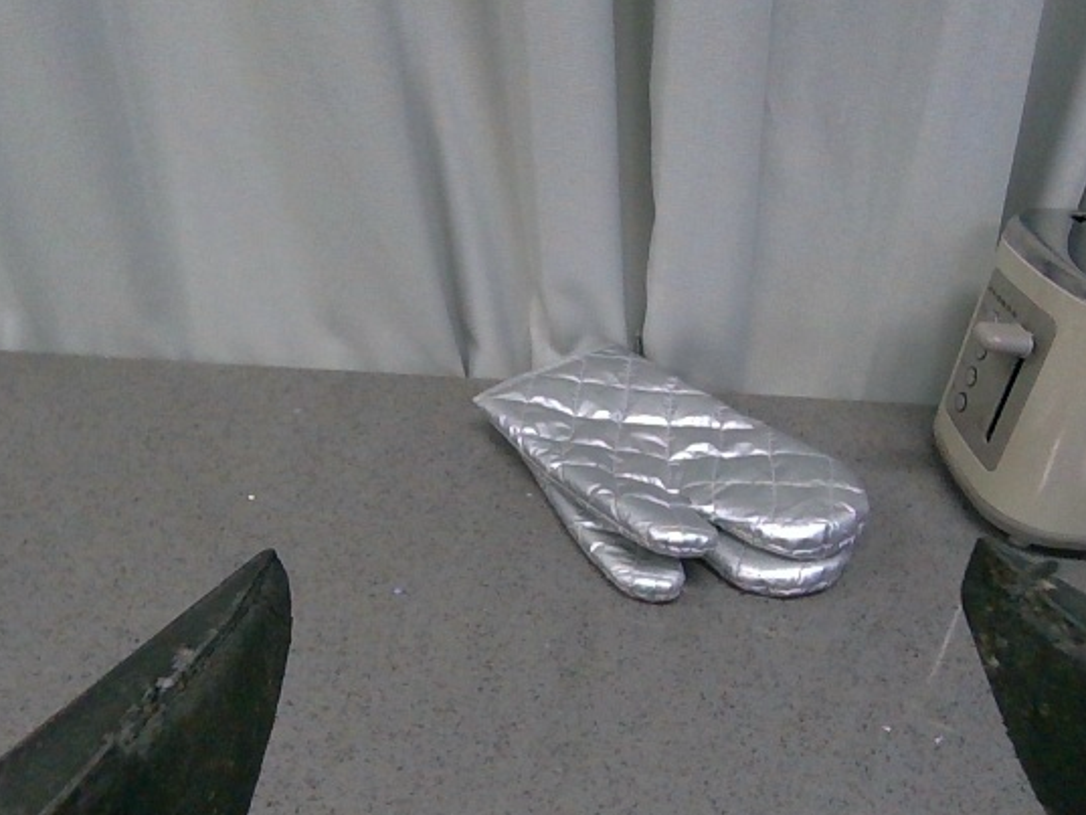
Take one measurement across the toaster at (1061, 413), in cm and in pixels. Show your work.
Physical size ≈ 22.2 cm
Opposite edges: (1061, 211), (1061, 547)
Size in the image = 547 − 211 = 336 px
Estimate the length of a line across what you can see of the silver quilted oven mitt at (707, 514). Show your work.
Physical size ≈ 27.5 cm
Opposite edges: (480, 395), (833, 580)
Size in the image = √((833 − 480)² + (580 − 395)²) = 399 px
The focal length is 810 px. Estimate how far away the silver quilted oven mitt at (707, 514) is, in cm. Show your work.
Distance from the camera = focal length × physical size ÷ size in the image = 810 × 27.5 ÷ 399 = 55.8 cm
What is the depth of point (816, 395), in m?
0.694
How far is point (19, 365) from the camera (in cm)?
70.1
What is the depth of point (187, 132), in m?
0.603
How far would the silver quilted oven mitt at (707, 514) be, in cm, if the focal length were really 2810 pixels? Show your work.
Distance from the camera = focal length × physical size ÷ size in the image = 2810 × 27.5 ÷ 399 = 193.7 cm
